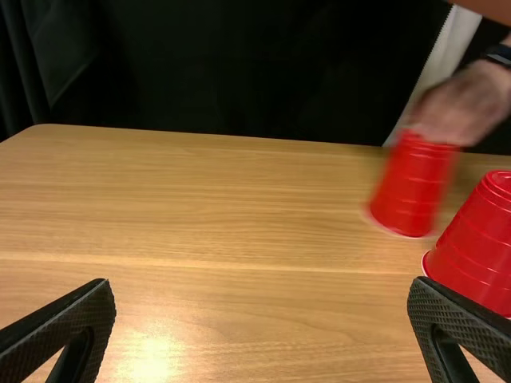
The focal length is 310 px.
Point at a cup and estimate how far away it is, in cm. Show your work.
Pixel: (403, 205)
Edge pixels: (395, 232), (427, 142)
Span in the image = √((427 - 395)² + (232 - 142)²) = 96 px
Actual span ≈ 11.4 cm
Distance = focal length × actual span / span in the image = 310 × 11.4 / 96 = 36.8 cm
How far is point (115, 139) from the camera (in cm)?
55.0
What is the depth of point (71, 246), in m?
0.32
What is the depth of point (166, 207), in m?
0.39
